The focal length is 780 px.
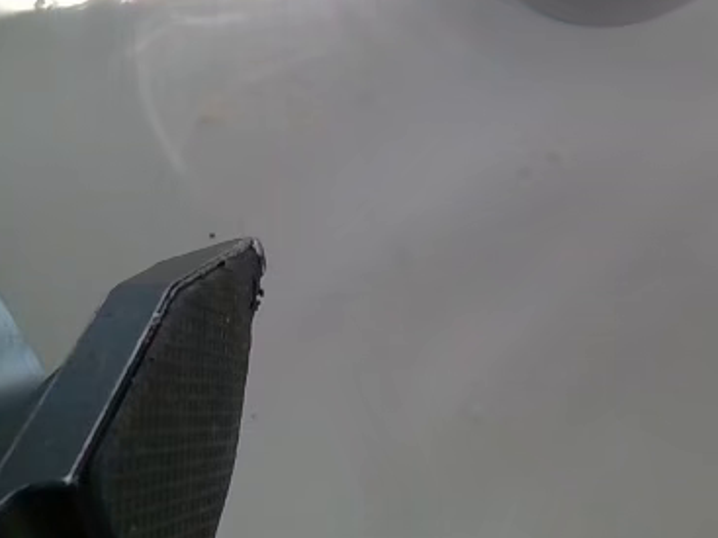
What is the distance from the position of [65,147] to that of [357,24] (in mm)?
102

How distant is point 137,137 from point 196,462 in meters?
0.190

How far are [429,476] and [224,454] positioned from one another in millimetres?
97

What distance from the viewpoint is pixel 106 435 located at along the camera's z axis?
2.48 inches

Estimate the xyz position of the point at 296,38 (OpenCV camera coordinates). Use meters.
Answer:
(-0.020, -0.076, 0.251)

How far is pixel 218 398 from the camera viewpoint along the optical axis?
0.085 meters

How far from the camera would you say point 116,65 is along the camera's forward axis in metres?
0.268

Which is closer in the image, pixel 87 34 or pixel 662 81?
pixel 662 81

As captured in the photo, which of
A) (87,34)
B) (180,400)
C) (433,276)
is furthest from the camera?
(87,34)

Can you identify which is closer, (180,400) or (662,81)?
(180,400)

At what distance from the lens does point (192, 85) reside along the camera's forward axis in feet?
0.835

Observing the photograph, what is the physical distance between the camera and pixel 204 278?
0.085 m

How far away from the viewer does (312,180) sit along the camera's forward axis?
0.223m

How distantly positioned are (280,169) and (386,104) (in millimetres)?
37

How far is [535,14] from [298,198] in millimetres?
91

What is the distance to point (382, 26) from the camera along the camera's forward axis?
0.798 ft

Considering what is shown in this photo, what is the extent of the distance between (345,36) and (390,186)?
0.205ft

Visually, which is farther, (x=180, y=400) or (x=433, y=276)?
(x=433, y=276)

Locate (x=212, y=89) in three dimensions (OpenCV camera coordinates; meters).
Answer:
(-0.046, -0.058, 0.251)

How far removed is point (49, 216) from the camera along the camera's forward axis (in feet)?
0.803

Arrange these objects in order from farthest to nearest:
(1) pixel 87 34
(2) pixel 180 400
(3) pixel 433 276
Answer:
(1) pixel 87 34, (3) pixel 433 276, (2) pixel 180 400

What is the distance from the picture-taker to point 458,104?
0.724 feet

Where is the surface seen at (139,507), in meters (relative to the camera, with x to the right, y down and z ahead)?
(-0.018, 0.019, 0.066)
